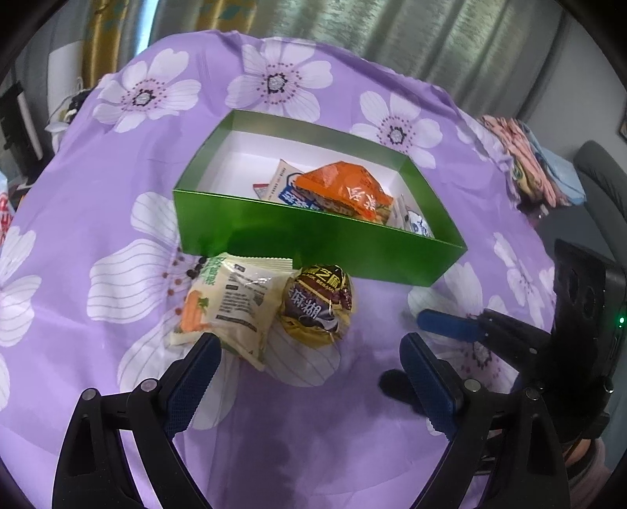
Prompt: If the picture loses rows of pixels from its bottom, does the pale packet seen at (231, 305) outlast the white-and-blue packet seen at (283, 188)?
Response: no

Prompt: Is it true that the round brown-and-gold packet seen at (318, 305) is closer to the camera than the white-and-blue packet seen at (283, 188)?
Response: yes

